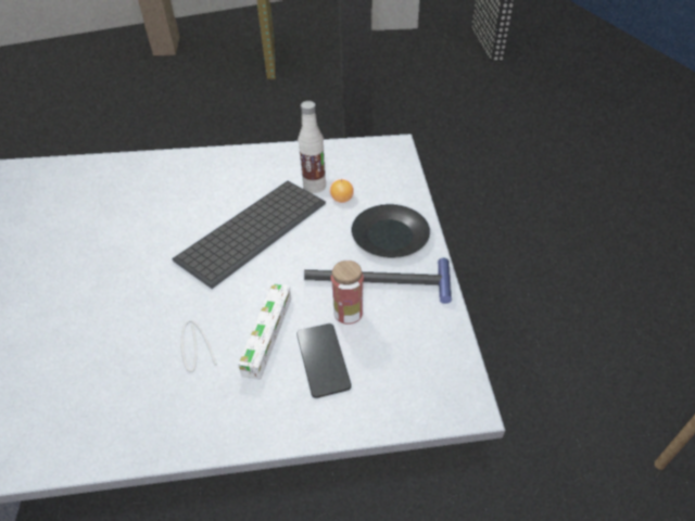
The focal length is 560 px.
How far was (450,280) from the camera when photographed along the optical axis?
1179mm

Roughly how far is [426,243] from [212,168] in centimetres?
61.4

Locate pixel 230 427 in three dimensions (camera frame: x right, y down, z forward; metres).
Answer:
(-0.200, 0.287, 0.986)

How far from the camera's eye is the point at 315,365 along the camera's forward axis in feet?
3.470

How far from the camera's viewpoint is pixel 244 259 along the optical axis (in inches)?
49.00

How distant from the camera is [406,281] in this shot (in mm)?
1185

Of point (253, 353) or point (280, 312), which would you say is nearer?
point (253, 353)

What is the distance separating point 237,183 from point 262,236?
0.751 feet

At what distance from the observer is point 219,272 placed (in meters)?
1.215

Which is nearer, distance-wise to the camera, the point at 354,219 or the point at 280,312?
the point at 280,312

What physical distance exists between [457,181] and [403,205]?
4.214 ft

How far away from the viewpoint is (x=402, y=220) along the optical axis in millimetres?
1335

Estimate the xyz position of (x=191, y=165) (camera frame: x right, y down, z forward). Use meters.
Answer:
(-0.408, -0.250, 1.508)

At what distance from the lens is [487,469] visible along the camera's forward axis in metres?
1.625

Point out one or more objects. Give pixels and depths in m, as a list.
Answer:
- bottle [312,151]: 1.329 m
- keyboard [248,233]: 1.297 m
- phone [324,360]: 1.064 m
- box [265,332]: 1.071 m

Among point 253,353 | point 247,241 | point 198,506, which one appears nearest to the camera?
point 253,353

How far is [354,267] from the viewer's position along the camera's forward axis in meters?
1.056

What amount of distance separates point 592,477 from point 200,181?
54.13 inches
